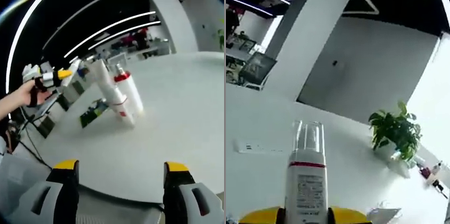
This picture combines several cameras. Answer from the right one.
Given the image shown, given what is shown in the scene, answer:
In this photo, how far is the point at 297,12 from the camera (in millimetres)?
2438

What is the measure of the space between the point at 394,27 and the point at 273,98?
9.479 feet

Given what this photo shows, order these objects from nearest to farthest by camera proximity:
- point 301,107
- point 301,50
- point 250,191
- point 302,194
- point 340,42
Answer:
point 302,194 < point 250,191 < point 301,107 < point 301,50 < point 340,42

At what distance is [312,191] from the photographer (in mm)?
96

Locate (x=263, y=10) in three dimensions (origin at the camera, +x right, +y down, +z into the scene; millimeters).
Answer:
(-2353, -3619, 4711)

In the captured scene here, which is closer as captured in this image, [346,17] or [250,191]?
[250,191]

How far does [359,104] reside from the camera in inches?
119.54

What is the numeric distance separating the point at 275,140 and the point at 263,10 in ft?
19.670

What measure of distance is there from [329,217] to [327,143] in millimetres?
680

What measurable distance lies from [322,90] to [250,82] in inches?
77.79

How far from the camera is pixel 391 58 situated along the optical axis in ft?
9.217

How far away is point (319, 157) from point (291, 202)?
0.037 meters

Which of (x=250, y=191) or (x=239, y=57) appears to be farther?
(x=239, y=57)

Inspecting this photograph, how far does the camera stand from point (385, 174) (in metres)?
0.803

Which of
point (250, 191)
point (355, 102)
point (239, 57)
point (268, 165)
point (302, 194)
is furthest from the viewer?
point (355, 102)

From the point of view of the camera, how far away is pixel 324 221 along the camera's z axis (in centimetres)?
8.6

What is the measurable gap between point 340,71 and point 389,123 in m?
2.613

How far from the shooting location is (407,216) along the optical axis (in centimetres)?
53.5

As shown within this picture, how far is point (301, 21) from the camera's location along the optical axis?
2.482 meters

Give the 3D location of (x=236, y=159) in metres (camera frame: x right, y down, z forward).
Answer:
(-0.250, 0.115, 0.352)

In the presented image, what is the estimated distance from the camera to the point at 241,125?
50.3cm

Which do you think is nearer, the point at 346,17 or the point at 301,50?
the point at 301,50

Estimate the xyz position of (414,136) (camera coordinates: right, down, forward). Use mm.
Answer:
(474, 137, 959)
